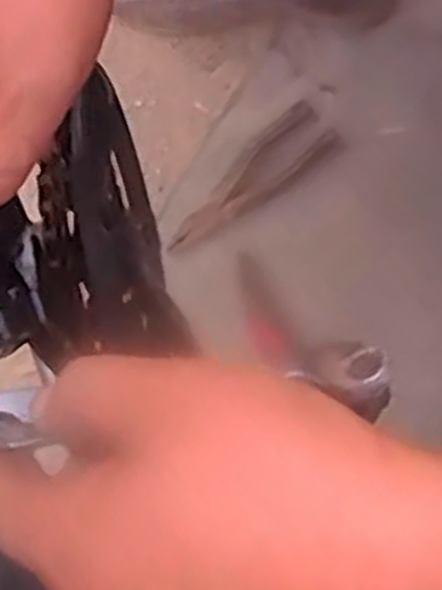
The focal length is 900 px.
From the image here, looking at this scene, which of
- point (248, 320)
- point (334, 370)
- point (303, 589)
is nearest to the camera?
point (303, 589)

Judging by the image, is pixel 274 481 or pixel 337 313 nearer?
pixel 274 481

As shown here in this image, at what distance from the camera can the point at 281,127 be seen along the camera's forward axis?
0.751m

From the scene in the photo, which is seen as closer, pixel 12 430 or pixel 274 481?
pixel 274 481

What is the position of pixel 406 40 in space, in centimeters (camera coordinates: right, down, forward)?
(16.0, -21.9, 75.1)

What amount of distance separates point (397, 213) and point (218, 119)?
170mm

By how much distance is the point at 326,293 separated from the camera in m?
0.731

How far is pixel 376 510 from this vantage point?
21.6 centimetres

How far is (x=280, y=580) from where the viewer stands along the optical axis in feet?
0.721

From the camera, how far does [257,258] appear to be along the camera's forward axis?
722 mm

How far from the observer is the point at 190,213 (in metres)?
0.736

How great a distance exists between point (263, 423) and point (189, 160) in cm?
53.6

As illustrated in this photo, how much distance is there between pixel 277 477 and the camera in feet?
0.734

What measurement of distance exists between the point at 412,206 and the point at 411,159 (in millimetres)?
40

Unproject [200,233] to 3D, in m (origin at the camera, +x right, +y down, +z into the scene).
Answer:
(-0.017, -0.050, 0.731)

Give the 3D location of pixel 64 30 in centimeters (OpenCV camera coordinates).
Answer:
(-4.5, -7.6, 25.4)

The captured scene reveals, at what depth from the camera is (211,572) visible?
0.730 ft

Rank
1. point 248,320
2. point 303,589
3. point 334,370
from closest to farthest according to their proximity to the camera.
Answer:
point 303,589
point 334,370
point 248,320

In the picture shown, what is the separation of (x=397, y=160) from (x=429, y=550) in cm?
56.7

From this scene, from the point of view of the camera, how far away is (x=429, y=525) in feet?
0.695

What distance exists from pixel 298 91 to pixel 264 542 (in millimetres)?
586

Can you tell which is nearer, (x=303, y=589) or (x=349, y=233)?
(x=303, y=589)
